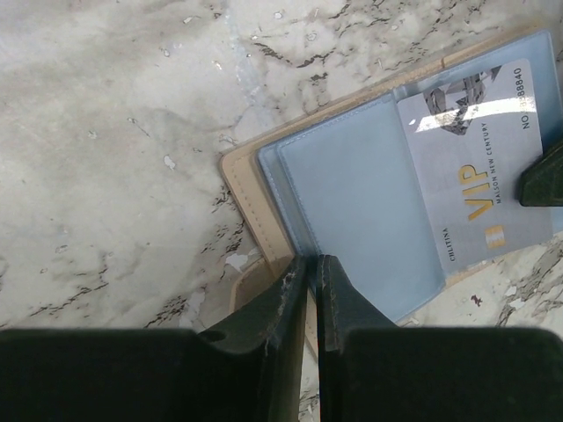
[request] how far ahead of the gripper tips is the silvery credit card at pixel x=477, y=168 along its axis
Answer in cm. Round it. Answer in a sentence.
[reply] The along-axis distance from the fingertips to the silvery credit card at pixel x=477, y=168 works out to 4 centimetres.
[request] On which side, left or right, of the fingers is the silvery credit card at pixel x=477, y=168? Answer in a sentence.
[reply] Compared with the jaws, the silvery credit card at pixel x=477, y=168 is off to the right.
